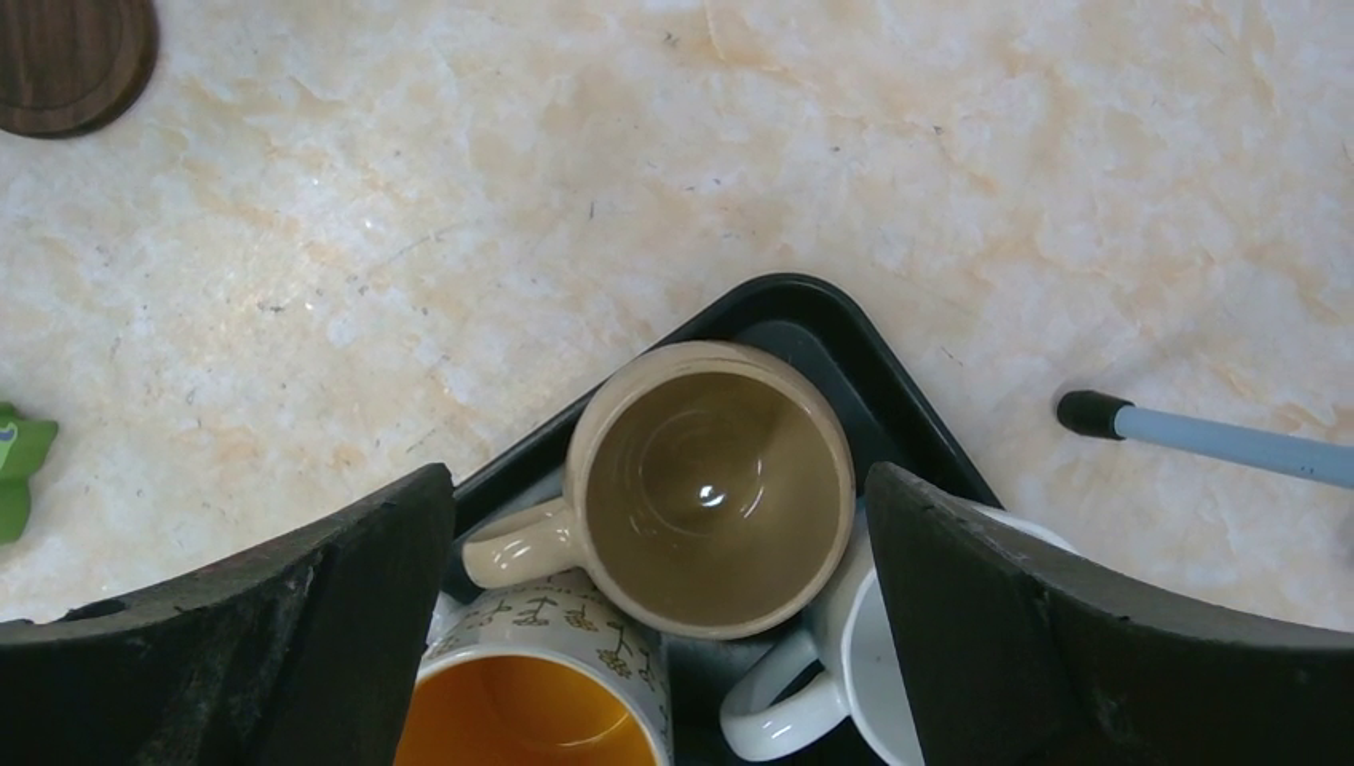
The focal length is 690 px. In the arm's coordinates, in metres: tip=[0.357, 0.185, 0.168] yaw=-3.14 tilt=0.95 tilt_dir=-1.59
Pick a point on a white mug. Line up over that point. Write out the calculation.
White mug: pixel (864, 672)
Spot straight below the gripper: (652, 463)
Error right in the picture: about 0.066 m
Error up in the picture: about -0.062 m
Picture right, in the arm's axes = (cos(yaw), sin(yaw)) = (cos(-3.14), sin(-3.14)) = (-1.000, -0.002)
Picture up, in the arm's axes = (-sin(yaw), cos(yaw)) = (0.002, -1.000)
Move = error right * picture right + error up * picture up = 0.066 * (-1.000, -0.002) + (-0.062) * (0.002, -1.000) = (-0.066, 0.062) m
New position = tip + move = (0.357, 0.185) + (-0.066, 0.062) = (0.291, 0.247) m
Length of the move = sqrt((-0.066)^2 + 0.062^2) = 0.091 m
Lined up before the move (within 0.02 m)? 0.091 >= 0.02, so no
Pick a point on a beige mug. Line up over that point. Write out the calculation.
Beige mug: pixel (712, 487)
Spot straight below the gripper: (652, 463)
Error right in the picture: about 0.026 m
Error up in the picture: about -0.010 m
Picture right, in the arm's axes = (cos(yaw), sin(yaw)) = (cos(-3.14), sin(-3.14)) = (-1.000, -0.002)
Picture up, in the arm's axes = (-sin(yaw), cos(yaw)) = (0.002, -1.000)
Move = error right * picture right + error up * picture up = 0.026 * (-1.000, -0.002) + (-0.010) * (0.002, -1.000) = (-0.026, 0.010) m
New position = tip + move = (0.357, 0.185) + (-0.026, 0.010) = (0.331, 0.195) m
Length of the move = sqrt((-0.026)^2 + 0.010^2) = 0.028 m
Lined up before the move (within 0.02 m)? 0.028 >= 0.02, so no
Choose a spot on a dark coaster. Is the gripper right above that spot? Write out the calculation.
Dark coaster: pixel (64, 55)
Spot straight below the gripper: (652, 463)
Error right in the picture: about -0.253 m
Error up in the picture: about 0.172 m
Picture right, in the arm's axes = (cos(yaw), sin(yaw)) = (cos(-3.14), sin(-3.14)) = (-1.000, -0.002)
Picture up, in the arm's axes = (-sin(yaw), cos(yaw)) = (0.002, -1.000)
Move = error right * picture right + error up * picture up = -0.253 * (-1.000, -0.002) + 0.172 * (0.002, -1.000) = (0.253, -0.171) m
New position = tip + move = (0.357, 0.185) + (0.253, -0.171) = (0.610, 0.014) m
Length of the move = sqrt(0.253^2 + (-0.171)^2) = 0.305 m
Lined up (within 0.02 m)? 0.305 >= 0.02, so no
